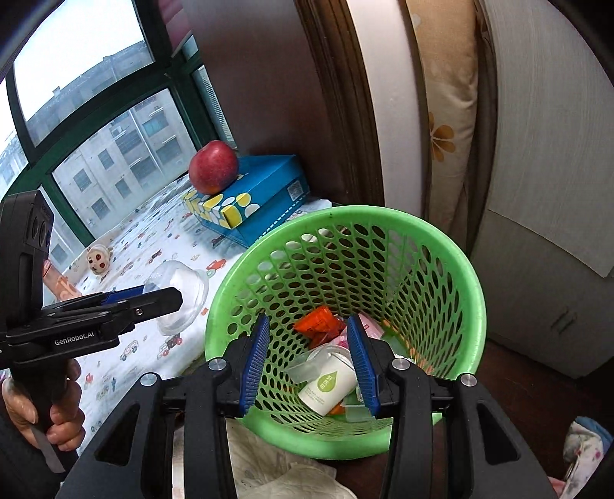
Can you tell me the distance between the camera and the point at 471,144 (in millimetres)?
482

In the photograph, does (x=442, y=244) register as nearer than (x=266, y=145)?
Yes

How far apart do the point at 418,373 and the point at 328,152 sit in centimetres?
32.3

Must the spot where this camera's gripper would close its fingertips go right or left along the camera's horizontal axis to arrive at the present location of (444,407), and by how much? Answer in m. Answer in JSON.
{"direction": "right", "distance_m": 0.048}

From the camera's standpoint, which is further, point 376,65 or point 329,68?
point 376,65

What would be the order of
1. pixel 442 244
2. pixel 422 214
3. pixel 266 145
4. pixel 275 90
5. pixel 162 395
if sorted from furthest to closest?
pixel 422 214
pixel 266 145
pixel 275 90
pixel 442 244
pixel 162 395

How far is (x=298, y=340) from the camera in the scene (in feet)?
1.247

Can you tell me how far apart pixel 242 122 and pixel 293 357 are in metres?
0.454

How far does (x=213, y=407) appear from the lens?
0.057 metres

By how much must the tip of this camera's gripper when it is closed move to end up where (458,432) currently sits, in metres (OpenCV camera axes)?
(0.046, 0.017, -0.082)

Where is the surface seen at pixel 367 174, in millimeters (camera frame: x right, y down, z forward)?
(98, -140, 352)

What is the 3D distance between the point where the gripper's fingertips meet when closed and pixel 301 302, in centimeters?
24.2

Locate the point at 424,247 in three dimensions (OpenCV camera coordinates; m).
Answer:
(0.134, -0.016, 0.244)

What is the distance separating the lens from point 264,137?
0.397 m

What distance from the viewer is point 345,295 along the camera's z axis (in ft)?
1.275

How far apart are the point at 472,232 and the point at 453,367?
29.94 inches

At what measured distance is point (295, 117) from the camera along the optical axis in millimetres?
310

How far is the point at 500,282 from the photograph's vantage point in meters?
0.464

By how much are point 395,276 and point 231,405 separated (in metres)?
0.293

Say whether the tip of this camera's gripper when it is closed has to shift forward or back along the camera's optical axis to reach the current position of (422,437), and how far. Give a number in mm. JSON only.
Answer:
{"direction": "back", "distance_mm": 85}

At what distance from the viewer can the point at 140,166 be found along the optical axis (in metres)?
0.699

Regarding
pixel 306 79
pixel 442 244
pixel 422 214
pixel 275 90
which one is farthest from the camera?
pixel 422 214

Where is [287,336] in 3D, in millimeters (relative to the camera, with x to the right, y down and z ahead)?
(-30, 116, 355)

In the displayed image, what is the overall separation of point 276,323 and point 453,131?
53.9cm

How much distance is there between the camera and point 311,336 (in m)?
0.383

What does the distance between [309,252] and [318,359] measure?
0.508 ft
